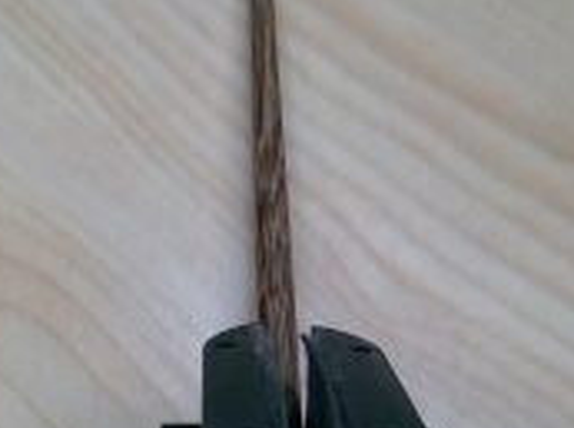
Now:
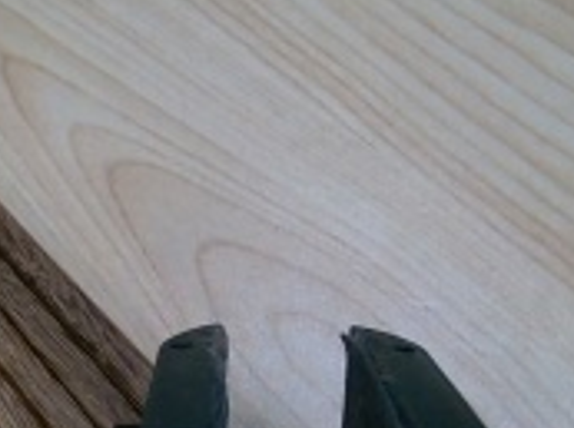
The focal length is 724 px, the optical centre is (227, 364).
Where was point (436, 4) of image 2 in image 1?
[212, 8]
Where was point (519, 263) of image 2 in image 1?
[244, 262]
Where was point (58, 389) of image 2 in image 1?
out of view
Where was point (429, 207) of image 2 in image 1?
[164, 203]
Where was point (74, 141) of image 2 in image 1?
out of view
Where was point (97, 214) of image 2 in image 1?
out of view
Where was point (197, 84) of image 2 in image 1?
out of view
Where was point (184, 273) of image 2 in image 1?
out of view
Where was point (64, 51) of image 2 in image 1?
out of view
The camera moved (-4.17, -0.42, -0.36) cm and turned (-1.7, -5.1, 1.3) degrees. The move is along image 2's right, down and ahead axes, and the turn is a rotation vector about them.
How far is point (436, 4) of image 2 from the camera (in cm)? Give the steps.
Match in image 1: (212, 8)
Lens distortion: small
With the camera's turn undone = (212, 8) rotated by (1.7, 5.1, -1.3) degrees = (268, -20)
Disparity in x = 268 - 436 = -168 px
Pixels from centre = 268 - 227 = 41 px
Depth = (focal length * move right - pixels from centre * move ahead) / disparity = (724 * (-4.17) - 41 * (-0.36)) / (-168) = (-3019.08 - (-14.76)) / (-168) = -3004.32 / (-168) = 17.9 cm
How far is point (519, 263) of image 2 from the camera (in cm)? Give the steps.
Match in image 1: (244, 262)
Lens distortion: small
With the camera's turn undone = (244, 262) rotated by (1.7, 5.1, -1.3) degrees = (306, 238)
Disparity in x = 306 - 519 = -213 px
Pixels from centre = 306 - 227 = 79 px
Depth = (focal length * move right - pixels from centre * move ahead) / disparity = (724 * (-4.17) - 79 * (-0.36)) / (-213) = (-3019.08 - (-28.44)) / (-213) = -2990.64 / (-213) = 14.0 cm
